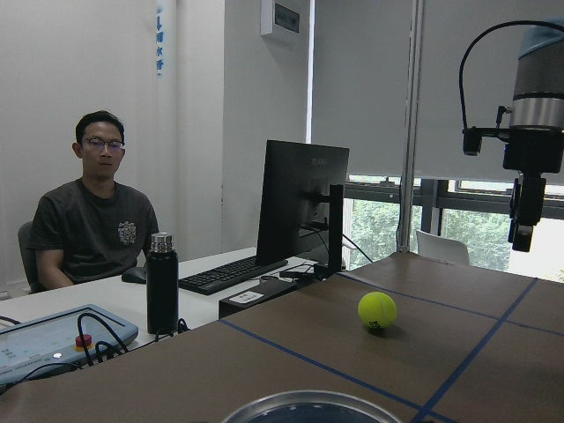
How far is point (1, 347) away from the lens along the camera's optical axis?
2.568ft

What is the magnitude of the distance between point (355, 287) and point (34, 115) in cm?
203.5

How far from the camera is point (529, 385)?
0.578 meters

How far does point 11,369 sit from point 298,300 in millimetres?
541

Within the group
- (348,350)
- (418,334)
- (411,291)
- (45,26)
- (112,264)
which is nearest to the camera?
(348,350)

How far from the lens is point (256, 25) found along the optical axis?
253.7cm

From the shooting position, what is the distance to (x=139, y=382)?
55.3cm

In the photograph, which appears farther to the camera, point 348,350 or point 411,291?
point 411,291

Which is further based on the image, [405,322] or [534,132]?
[405,322]

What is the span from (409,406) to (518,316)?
1.481 feet

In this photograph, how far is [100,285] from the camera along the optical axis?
4.084 ft

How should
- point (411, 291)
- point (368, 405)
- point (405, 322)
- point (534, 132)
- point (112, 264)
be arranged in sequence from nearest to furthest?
point (368, 405)
point (534, 132)
point (405, 322)
point (411, 291)
point (112, 264)

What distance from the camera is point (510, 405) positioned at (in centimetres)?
52.8

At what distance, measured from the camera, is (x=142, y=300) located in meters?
1.131

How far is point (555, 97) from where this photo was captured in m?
0.538

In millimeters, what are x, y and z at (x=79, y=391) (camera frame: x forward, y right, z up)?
(528, -262, -231)

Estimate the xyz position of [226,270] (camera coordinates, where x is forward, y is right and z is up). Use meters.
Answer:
(1.365, -0.184, -0.193)

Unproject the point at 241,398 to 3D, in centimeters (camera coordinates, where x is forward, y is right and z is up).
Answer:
(52.7, -5.2, -23.9)

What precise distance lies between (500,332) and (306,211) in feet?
1.925

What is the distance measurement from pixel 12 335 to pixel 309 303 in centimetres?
61.7

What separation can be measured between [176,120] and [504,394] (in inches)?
97.90

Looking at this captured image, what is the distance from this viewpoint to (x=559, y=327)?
786 millimetres

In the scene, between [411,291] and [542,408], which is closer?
[542,408]
